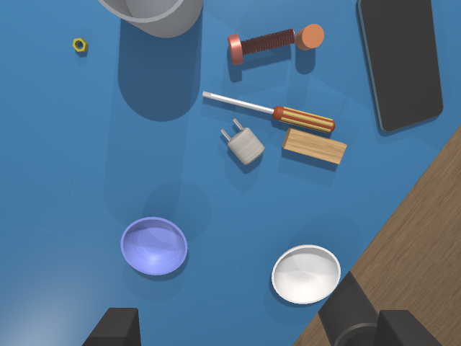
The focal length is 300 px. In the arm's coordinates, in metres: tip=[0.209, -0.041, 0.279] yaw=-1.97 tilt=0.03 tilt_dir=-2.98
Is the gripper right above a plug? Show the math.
Plug: at (244, 144)
Where the gripper would land: (233, 147)
Error right in the picture: about 0.013 m
Error up in the picture: about 0.005 m
Picture right, in the arm's axes = (cos(yaw), sin(yaw)) = (cos(-1.97), sin(-1.97)) = (-0.389, -0.921)
Picture up, in the arm's axes = (-sin(yaw), cos(yaw)) = (0.921, -0.389)
Move = error right * picture right + error up * picture up = 0.013 * (-0.389, -0.921) + 0.005 * (0.921, -0.389) = (0.000, -0.014) m
New position = tip + move = (0.209, -0.041) + (0.000, -0.014) = (0.209, -0.055) m
Distance to move = sqrt(0.000^2 + (-0.014)^2) = 0.014 m
Lined up (within 0.02 m)? 0.014 < 0.02, so yes
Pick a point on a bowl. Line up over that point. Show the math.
Bowl: at (153, 246)
Where the gripper would land: (233, 147)
Error right in the picture: about -0.105 m
Error up in the picture: about -0.141 m
Picture right, in the arm's axes = (cos(yaw), sin(yaw)) = (cos(-1.97), sin(-1.97)) = (-0.389, -0.921)
Picture up, in the arm's axes = (-sin(yaw), cos(yaw)) = (0.921, -0.389)
Move = error right * picture right + error up * picture up = -0.105 * (-0.389, -0.921) + (-0.141) * (0.921, -0.389) = (-0.089, 0.152) m
New position = tip + move = (0.209, -0.041) + (-0.089, 0.152) = (0.120, 0.111) m
Distance to move = sqrt((-0.089)^2 + 0.152^2) = 0.176 m
Lined up already (within 0.02 m)? 0.176 >= 0.02, so no
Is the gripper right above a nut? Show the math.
Nut: at (76, 46)
Where the gripper would land: (233, 147)
Error right in the picture: about -0.173 m
Error up in the picture: about 0.108 m
Picture right, in the arm's axes = (cos(yaw), sin(yaw)) = (cos(-1.97), sin(-1.97)) = (-0.389, -0.921)
Picture up, in the arm's axes = (-sin(yaw), cos(yaw)) = (0.921, -0.389)
Move = error right * picture right + error up * picture up = -0.173 * (-0.389, -0.921) + 0.108 * (0.921, -0.389) = (0.167, 0.117) m
New position = tip + move = (0.209, -0.041) + (0.167, 0.117) = (0.376, 0.076) m
Distance to move = sqrt(0.167^2 + 0.117^2) = 0.204 m
Lined up (within 0.02 m)? 0.204 >= 0.02, so no
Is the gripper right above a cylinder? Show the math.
Cylinder: at (310, 37)
Where the gripper would land: (233, 147)
Error right in the picture: about 0.076 m
Error up in the picture: about 0.119 m
Picture right, in the arm's axes = (cos(yaw), sin(yaw)) = (cos(-1.97), sin(-1.97)) = (-0.389, -0.921)
Picture up, in the arm's axes = (-sin(yaw), cos(yaw)) = (0.921, -0.389)
Move = error right * picture right + error up * picture up = 0.076 * (-0.389, -0.921) + 0.119 * (0.921, -0.389) = (0.080, -0.116) m
New position = tip + move = (0.209, -0.041) + (0.080, -0.116) = (0.289, -0.157) m
Distance to move = sqrt(0.080^2 + (-0.116)^2) = 0.141 m
Lined up (within 0.02 m)? 0.141 >= 0.02, so no
